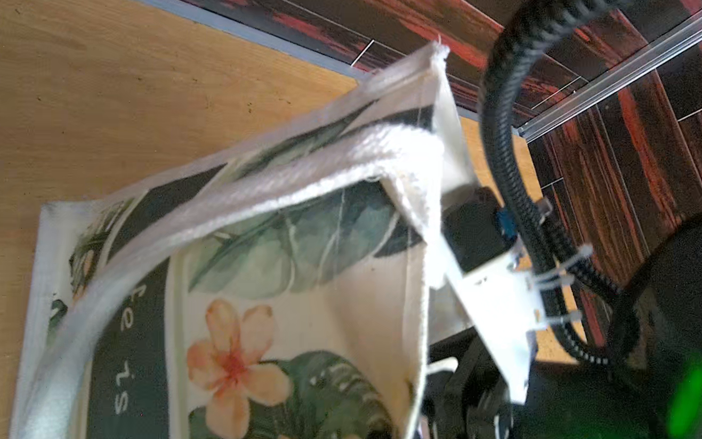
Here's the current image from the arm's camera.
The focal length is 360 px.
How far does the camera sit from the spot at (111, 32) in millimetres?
Somewhere near 369 millimetres.

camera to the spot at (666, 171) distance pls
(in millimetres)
Estimated at 639 millimetres.

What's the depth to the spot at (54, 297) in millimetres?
Somewhere near 265 millimetres.

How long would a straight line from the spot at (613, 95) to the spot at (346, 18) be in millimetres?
Around 602 millimetres.

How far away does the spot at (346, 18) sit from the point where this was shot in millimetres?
475 millimetres from the camera.

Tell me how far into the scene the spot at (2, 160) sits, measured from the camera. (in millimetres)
Approximately 286 millimetres.

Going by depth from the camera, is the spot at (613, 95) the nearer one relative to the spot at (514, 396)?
No.

